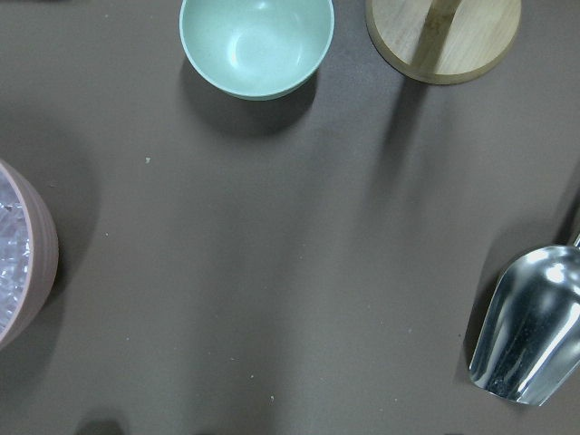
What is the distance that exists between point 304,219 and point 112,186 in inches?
7.53

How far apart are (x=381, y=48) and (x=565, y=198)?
226mm

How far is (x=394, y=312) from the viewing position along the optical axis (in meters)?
0.391

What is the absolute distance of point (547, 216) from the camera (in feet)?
1.293

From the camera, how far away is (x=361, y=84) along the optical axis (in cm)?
41.2

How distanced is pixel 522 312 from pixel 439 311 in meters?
0.069

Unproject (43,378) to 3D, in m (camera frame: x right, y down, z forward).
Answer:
(-0.235, 0.154, 0.396)

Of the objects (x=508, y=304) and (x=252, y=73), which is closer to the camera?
(x=508, y=304)

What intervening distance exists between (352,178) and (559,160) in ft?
0.649

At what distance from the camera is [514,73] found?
16.02 inches

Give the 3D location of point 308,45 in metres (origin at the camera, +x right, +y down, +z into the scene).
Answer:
(0.016, -0.159, 0.390)

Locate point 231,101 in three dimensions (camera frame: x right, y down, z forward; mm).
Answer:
(-59, -114, 414)

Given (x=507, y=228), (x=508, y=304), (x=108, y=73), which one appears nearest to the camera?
(x=508, y=304)

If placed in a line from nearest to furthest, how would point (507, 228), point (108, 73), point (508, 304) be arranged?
point (508, 304)
point (507, 228)
point (108, 73)

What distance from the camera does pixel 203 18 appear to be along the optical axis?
1.257ft

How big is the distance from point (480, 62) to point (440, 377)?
29.8cm

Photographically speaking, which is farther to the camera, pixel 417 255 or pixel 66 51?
pixel 66 51

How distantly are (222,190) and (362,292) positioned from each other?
0.165 meters

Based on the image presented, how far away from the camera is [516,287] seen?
36.2 centimetres

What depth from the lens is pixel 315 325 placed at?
39.3cm

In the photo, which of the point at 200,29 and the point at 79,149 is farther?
the point at 79,149

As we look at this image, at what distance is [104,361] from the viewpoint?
0.396 meters

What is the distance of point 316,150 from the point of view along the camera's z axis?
407 mm
